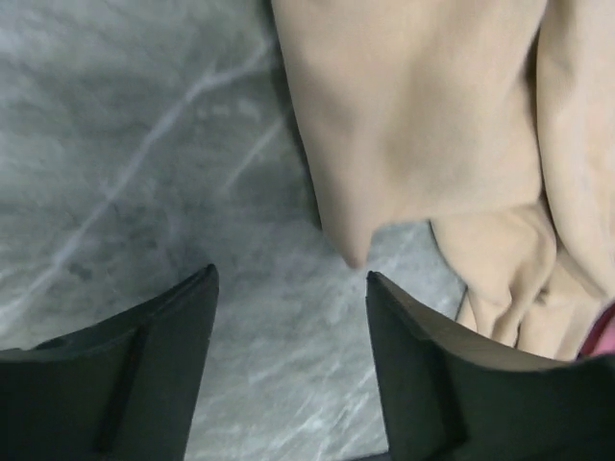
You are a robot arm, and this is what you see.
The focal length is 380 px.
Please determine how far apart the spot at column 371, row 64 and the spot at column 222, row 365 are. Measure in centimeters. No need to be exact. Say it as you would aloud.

Fifteen centimetres

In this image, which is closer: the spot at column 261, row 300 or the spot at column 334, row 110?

The spot at column 334, row 110

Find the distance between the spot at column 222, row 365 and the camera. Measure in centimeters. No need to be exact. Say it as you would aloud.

Eighteen centimetres

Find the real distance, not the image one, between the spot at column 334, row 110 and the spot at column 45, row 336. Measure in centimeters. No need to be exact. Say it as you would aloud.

Thirteen centimetres

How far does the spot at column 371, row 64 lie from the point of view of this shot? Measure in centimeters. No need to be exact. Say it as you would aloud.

Twelve centimetres

